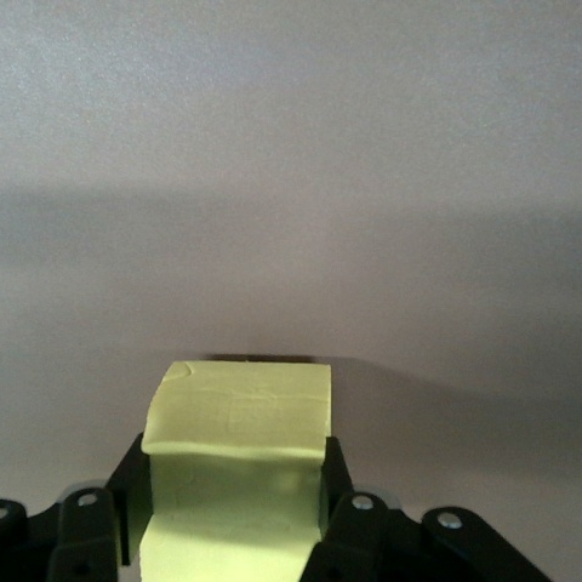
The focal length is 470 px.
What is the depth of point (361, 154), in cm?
17.5
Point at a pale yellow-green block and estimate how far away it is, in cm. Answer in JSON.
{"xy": [237, 431], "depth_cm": 14.5}
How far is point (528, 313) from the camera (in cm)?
18.5
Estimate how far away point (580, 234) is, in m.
0.174
